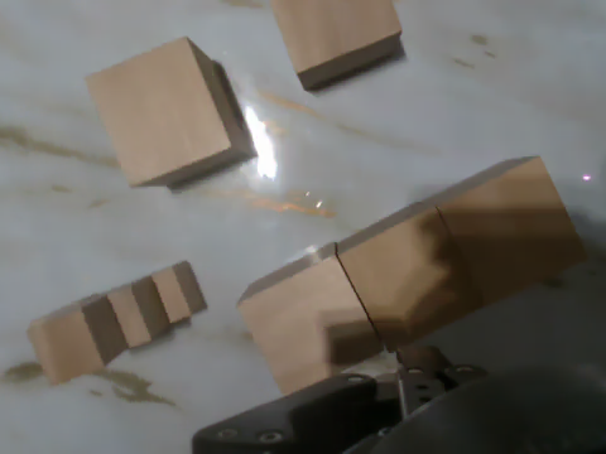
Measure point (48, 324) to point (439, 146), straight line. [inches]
roughly 9.4 in
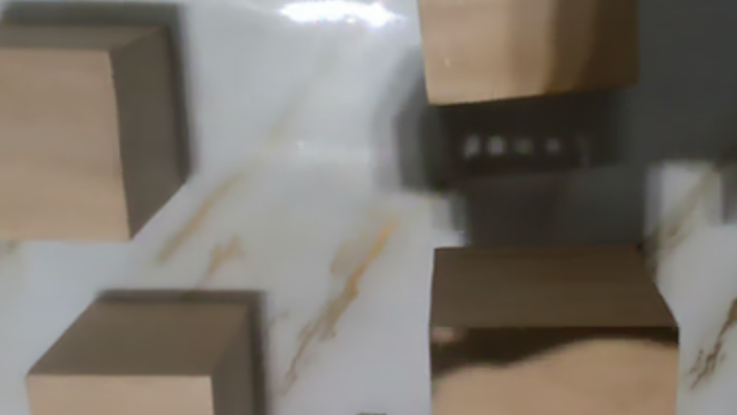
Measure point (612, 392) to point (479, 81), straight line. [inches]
roughly 3.7 in
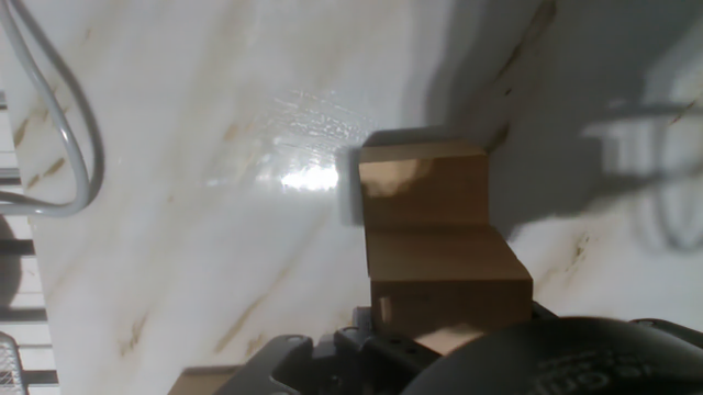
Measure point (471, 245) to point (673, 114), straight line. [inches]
roughly 6.2 in
